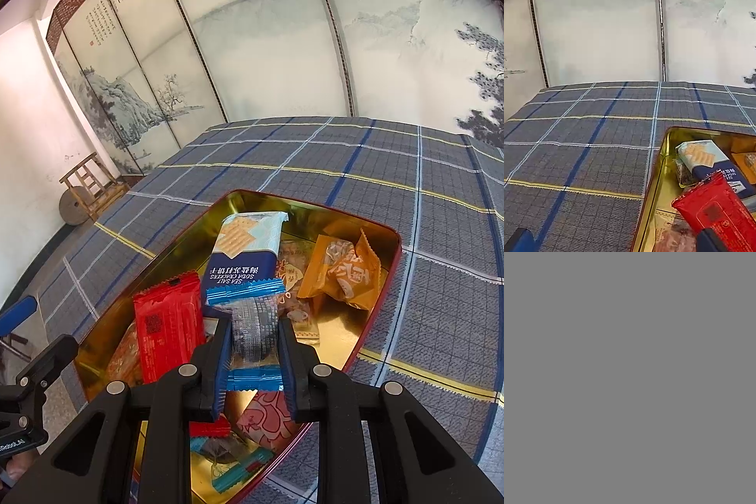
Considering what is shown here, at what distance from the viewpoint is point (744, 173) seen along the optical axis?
0.250m

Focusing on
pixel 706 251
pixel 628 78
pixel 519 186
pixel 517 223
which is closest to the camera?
pixel 706 251

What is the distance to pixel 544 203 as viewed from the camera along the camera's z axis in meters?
0.247

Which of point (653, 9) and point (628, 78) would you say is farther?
point (628, 78)

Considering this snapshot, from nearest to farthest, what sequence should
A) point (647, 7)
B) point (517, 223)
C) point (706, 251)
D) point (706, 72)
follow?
point (706, 251) < point (517, 223) < point (647, 7) < point (706, 72)

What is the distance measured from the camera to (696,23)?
716 millimetres

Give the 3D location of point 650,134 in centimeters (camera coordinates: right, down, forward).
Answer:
(3.6, 1.4, 38.8)

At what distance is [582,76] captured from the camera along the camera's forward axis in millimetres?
883

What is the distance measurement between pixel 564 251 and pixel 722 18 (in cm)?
83.1

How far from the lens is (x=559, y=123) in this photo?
1.500 ft

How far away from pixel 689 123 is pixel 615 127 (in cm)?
14.4

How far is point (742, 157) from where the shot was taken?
277 millimetres

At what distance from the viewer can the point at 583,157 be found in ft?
1.100

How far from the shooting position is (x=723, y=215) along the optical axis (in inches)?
6.26

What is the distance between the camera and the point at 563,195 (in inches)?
10.20

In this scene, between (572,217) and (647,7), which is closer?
(572,217)

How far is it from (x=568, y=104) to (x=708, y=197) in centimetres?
46.8

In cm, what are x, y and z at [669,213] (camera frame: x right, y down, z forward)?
(3.8, 8.0, 19.0)

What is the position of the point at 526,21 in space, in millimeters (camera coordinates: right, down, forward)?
(-425, -473, 797)

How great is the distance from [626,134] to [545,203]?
193mm

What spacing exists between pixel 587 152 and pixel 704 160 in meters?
0.188

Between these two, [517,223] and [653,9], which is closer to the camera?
[517,223]
